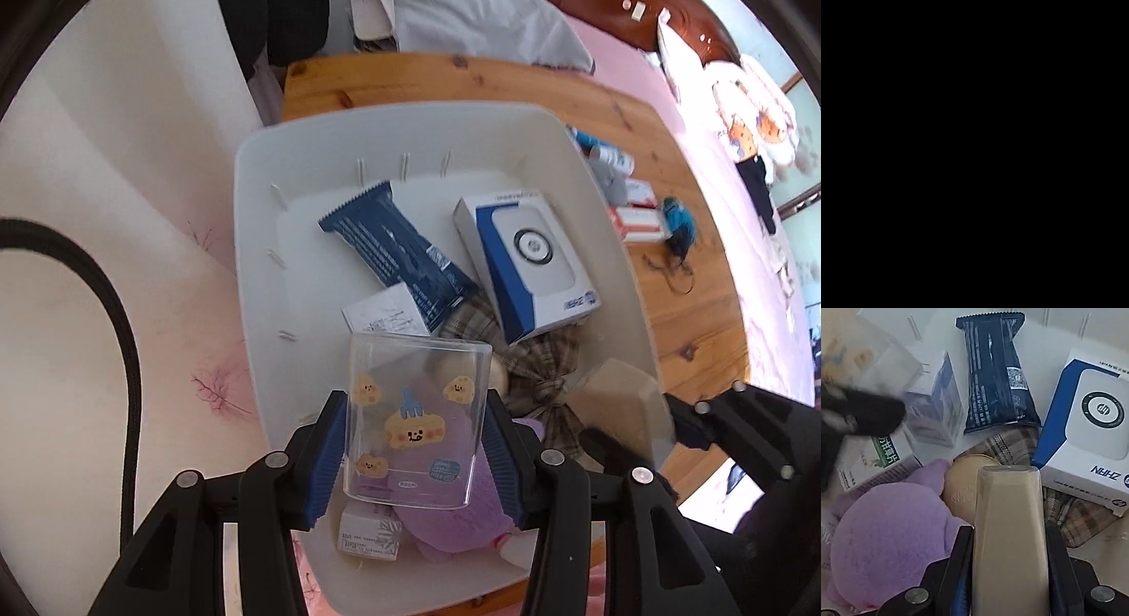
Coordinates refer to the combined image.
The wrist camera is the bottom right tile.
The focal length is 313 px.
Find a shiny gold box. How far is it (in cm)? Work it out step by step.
Position in the image: (1010, 543)
Edge pixels: (973, 546), (1046, 545)
Size in pixels = √((1046 − 973)² + (546 − 545)²) = 73 px
Actual size ≈ 2.3 cm
Distance = focal length × actual size ÷ size in pixels = 313 × 2.3 ÷ 73 = 9.9 cm
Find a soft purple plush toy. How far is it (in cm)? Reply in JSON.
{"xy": [890, 538], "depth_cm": 16.2}
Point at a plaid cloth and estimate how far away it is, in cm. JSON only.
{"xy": [1077, 513], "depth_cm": 21.4}
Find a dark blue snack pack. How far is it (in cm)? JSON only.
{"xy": [996, 376], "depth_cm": 24.5}
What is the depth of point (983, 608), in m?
0.089
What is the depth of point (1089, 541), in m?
0.213
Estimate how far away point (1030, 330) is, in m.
0.279
